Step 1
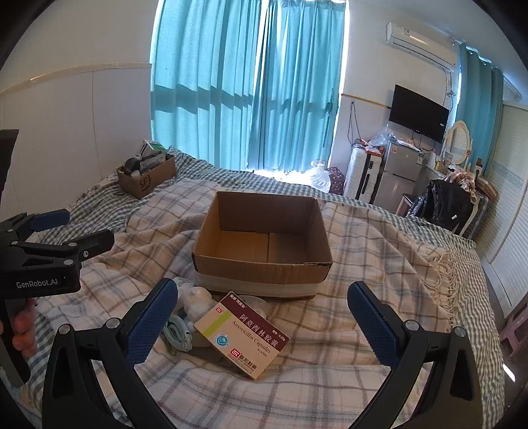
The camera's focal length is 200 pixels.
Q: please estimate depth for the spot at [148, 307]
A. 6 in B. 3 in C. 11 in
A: B.
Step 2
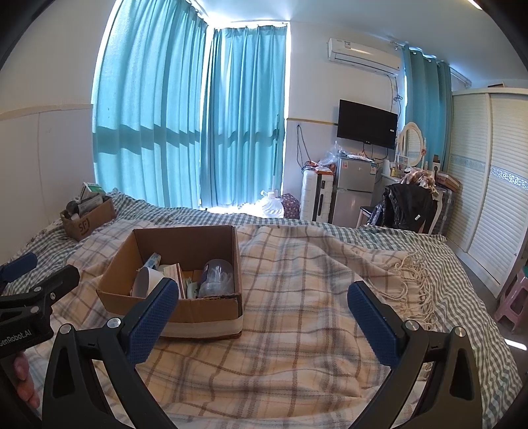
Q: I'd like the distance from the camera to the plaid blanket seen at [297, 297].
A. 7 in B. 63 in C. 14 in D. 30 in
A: C.
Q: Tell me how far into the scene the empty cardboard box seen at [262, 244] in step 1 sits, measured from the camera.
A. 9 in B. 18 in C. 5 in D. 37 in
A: B.
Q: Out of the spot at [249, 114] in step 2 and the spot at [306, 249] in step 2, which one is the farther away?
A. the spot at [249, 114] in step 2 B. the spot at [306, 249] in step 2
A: A.
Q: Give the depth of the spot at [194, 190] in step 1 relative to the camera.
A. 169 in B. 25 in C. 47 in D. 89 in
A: B.
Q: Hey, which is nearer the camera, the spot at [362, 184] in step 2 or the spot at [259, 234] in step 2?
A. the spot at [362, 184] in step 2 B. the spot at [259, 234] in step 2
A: B.
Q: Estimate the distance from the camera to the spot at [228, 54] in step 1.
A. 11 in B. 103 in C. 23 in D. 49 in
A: D.
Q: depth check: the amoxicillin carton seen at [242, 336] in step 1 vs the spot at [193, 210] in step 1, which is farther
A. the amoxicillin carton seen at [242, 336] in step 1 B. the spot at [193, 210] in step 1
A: B.
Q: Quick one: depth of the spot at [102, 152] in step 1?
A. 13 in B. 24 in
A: B.
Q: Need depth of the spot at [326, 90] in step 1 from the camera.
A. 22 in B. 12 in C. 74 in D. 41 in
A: C.
